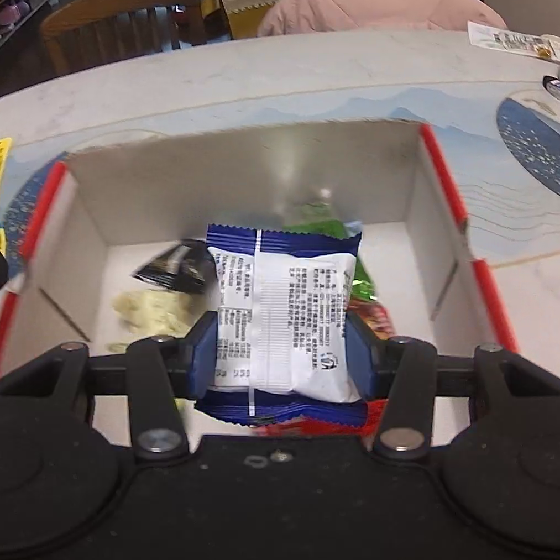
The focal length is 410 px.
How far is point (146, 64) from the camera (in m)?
0.595
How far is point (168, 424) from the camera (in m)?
0.061
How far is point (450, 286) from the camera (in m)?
0.243
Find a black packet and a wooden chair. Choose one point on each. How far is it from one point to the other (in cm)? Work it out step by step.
Black packet: pixel (176, 270), depth ≈ 28.2 cm
Wooden chair: pixel (120, 21), depth ≈ 95.1 cm
Gap in the image plane ≈ 68.6 cm
Depth gap = 95.1 − 28.2 = 66.9 cm
Distance = √(gap in the image plane² + depth gap²) = √(68.6² + 66.9²) = 95.8 cm
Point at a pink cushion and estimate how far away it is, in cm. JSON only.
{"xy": [369, 7], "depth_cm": 70.6}
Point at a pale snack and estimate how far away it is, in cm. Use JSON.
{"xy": [153, 308], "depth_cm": 26.2}
